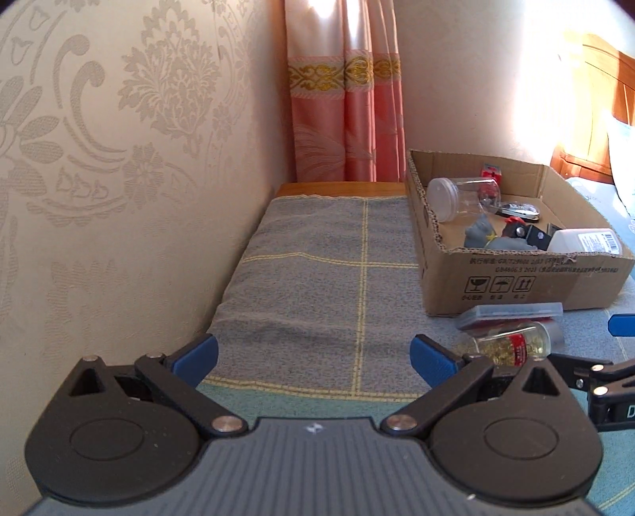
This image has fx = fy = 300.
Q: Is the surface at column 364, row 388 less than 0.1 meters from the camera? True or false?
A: false
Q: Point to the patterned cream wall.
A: column 99, row 158
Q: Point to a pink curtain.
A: column 341, row 118
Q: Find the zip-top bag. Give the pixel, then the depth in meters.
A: not in view
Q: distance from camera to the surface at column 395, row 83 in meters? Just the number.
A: 0.630
